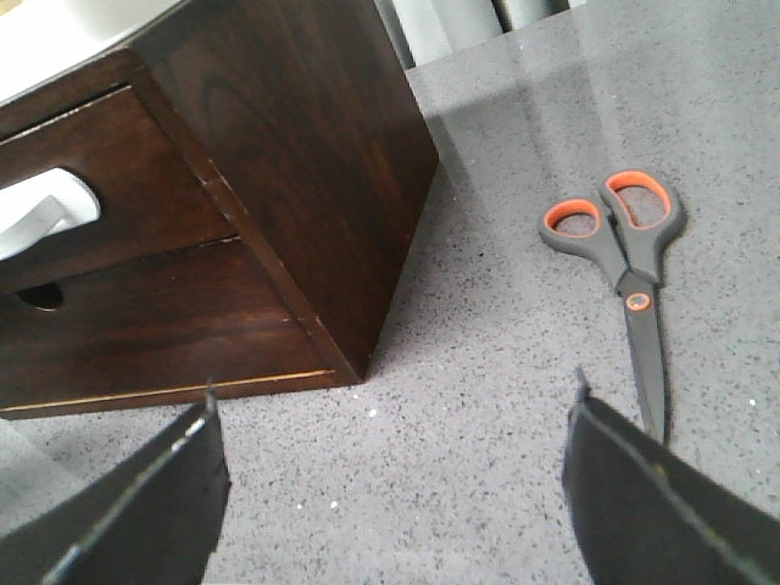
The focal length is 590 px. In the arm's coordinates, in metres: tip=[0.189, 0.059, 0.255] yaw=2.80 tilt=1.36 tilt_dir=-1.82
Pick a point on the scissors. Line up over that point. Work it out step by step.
Scissors: at (627, 249)
Where the gripper would land: below the picture
Gap right in the picture ≈ 0.085 m
Gap up in the picture ≈ 0.201 m
Picture right, in the arm's axes = (cos(yaw), sin(yaw)) = (cos(2.80), sin(2.80)) = (-0.942, 0.335)
Picture up, in the arm's axes = (-sin(yaw), cos(yaw)) = (-0.335, -0.942)
Move = gap right * picture right + gap up * picture up = 0.085 * (-0.942, 0.335) + 0.201 * (-0.335, -0.942) = (-0.147, -0.161) m
Goal = tip + move = (0.189, 0.059) + (-0.147, -0.161) = (0.042, -0.102) m
Length of the move = sqrt((-0.147)^2 + (-0.161)^2) = 0.218 m
Already lined up (within 0.02 m)? 0.218 >= 0.02, so no
